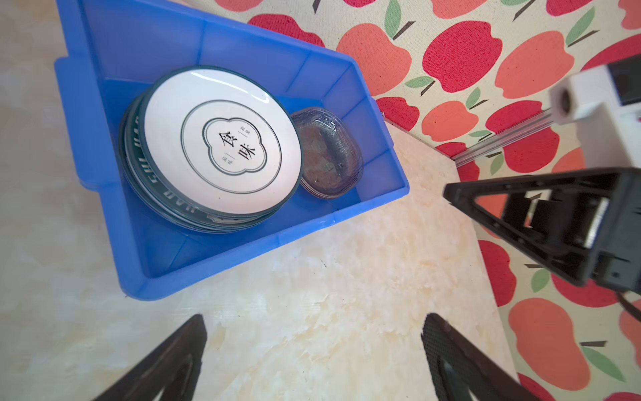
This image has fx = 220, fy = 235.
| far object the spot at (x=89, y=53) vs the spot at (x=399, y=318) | the spot at (x=399, y=318) |
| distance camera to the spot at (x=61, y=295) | 7.2 in |
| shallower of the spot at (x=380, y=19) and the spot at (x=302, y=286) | the spot at (x=302, y=286) |
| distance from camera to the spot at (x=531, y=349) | 23.4 in |
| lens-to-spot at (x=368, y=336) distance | 13.5 in |
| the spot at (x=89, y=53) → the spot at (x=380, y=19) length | 17.7 in |
